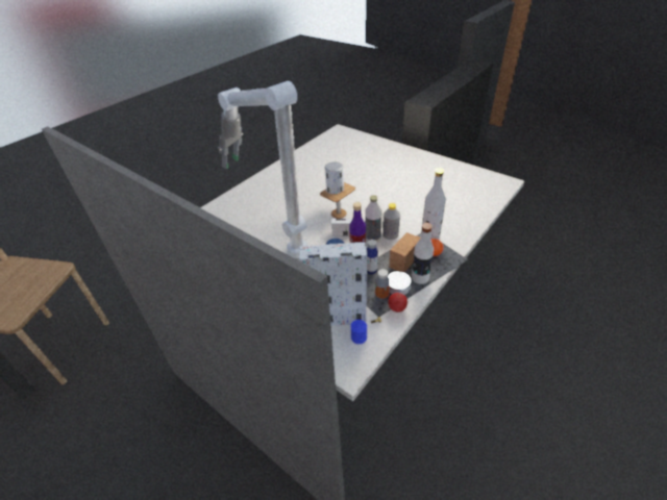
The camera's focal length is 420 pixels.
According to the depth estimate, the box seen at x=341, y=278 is one hundred eighteen centimetres from the camera.
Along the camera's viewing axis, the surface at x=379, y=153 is two hundred twelve centimetres out.
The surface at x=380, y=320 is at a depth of one hundred thirty-one centimetres.
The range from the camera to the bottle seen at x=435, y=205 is one hundred forty-six centimetres.
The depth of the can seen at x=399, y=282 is one hundred thirty-nine centimetres.
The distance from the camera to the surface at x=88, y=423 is one hundred ninety-six centimetres.
